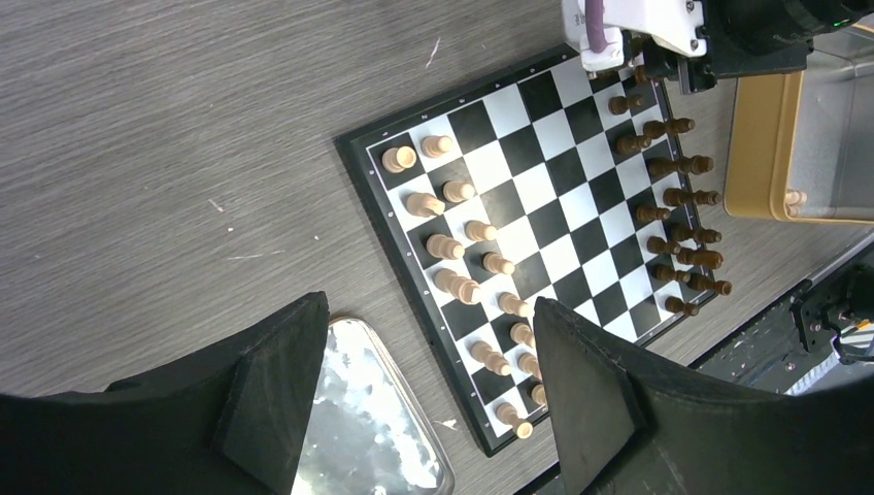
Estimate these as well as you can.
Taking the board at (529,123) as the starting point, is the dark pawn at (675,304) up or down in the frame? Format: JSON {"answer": "down"}
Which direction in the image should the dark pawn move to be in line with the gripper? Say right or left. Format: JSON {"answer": "left"}
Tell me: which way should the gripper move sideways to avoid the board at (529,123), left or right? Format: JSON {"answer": "left"}
